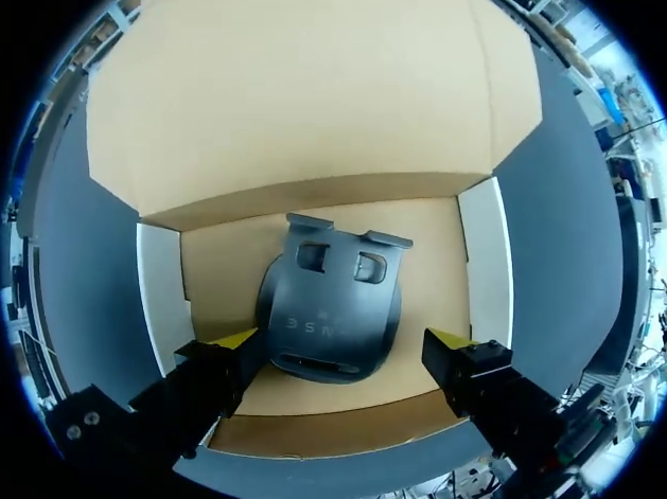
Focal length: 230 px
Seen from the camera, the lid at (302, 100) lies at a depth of 7.4 cm.
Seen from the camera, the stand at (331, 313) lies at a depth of 10.7 cm.
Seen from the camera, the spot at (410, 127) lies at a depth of 8.1 cm.
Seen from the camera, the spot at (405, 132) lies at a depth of 8.2 cm.
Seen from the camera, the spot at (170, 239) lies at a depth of 11.7 cm.
